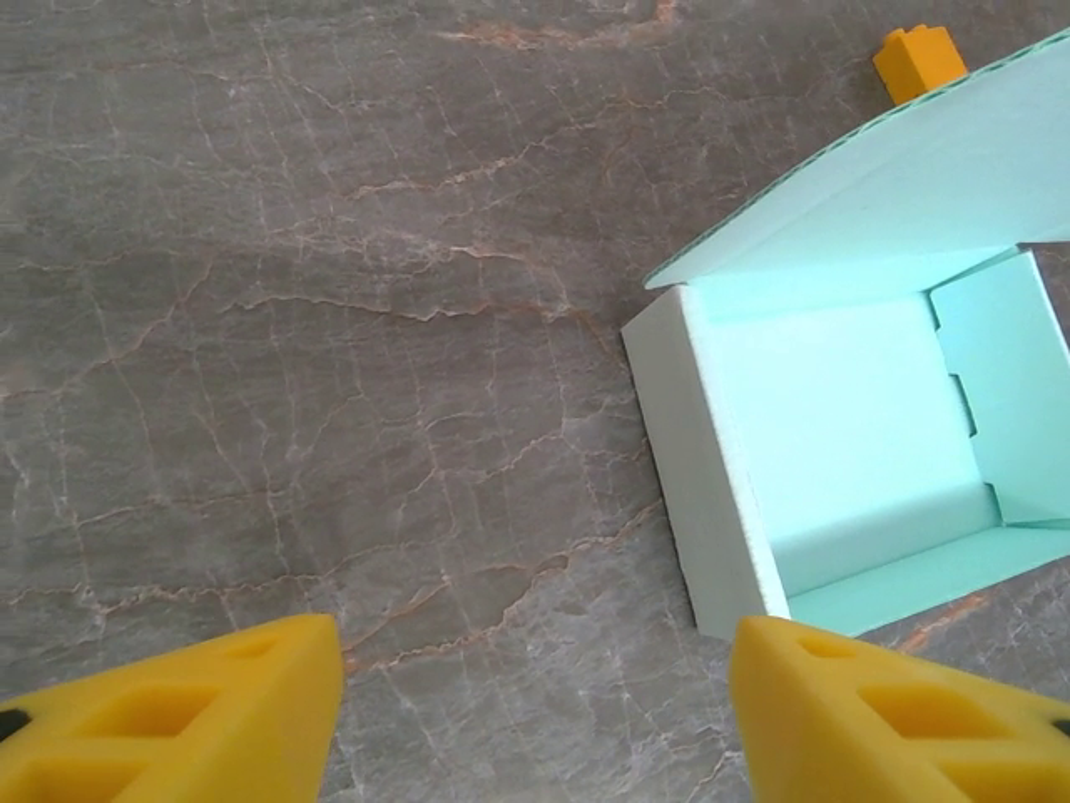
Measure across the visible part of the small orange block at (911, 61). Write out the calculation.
Real size ~ 3.4 cm
Edges: (880, 77), (952, 41)
Apparent size = sqrt((952 - 880)**2 + (77 - 41)**2) = 80 px
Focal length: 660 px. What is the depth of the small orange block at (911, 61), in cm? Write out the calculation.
Depth = focal length * real size / apparent size = 660 * 3.4 / 80 = 28.1 cm
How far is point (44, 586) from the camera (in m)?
0.15
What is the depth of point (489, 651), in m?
0.18
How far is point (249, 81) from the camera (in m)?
0.20
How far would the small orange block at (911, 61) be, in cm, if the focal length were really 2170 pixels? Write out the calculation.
Depth = focal length * real size / apparent size = 2170 * 3.4 / 80 = 92.2 cm
